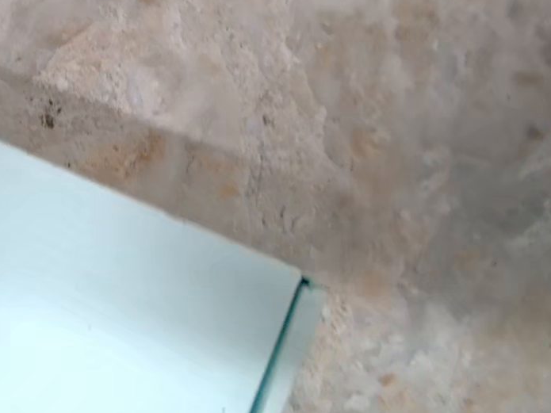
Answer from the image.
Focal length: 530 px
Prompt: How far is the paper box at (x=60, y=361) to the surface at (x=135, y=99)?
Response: 101 millimetres

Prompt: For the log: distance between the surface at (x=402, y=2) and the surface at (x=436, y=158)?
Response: 55 millimetres

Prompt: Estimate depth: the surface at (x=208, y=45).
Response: 212 millimetres

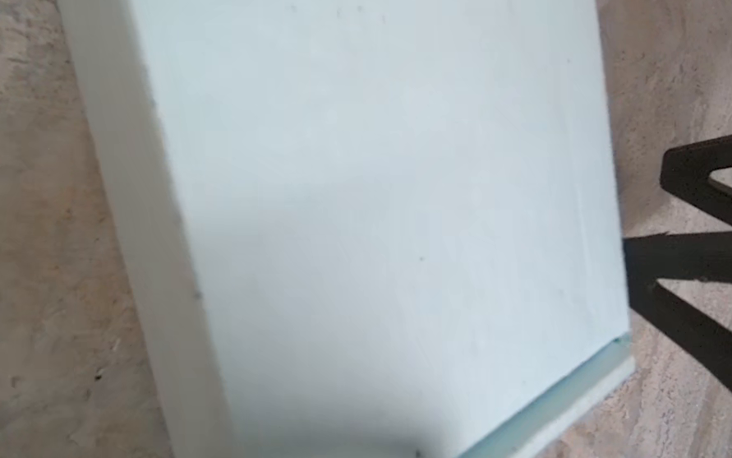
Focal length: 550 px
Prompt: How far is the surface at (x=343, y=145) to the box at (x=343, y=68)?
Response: 11 millimetres

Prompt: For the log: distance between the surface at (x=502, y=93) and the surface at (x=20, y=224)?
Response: 90 millimetres

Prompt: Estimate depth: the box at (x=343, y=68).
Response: 82 millimetres

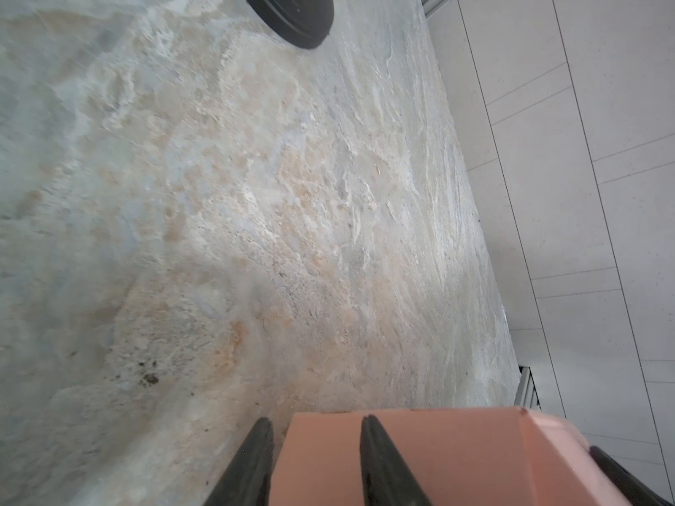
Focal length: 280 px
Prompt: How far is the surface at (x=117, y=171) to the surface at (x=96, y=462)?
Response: 112 millimetres

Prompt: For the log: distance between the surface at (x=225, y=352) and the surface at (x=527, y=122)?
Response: 646 millimetres

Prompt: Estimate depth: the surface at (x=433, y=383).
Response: 305 millimetres

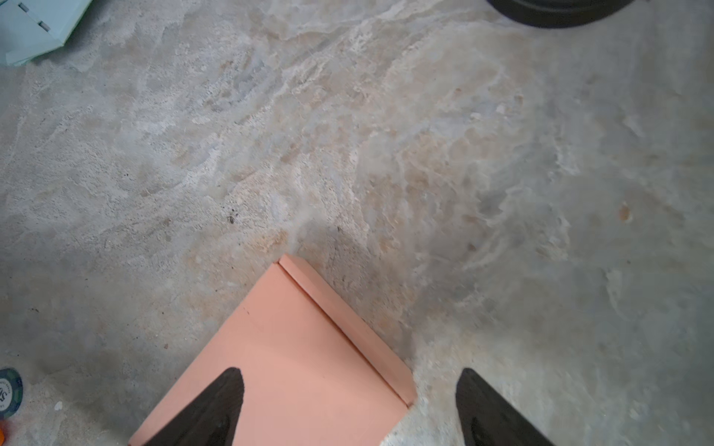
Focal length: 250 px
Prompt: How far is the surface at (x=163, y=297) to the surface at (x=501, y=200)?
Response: 266 millimetres

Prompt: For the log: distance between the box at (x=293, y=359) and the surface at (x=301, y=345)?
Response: 8 millimetres

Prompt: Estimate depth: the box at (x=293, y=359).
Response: 140 millimetres

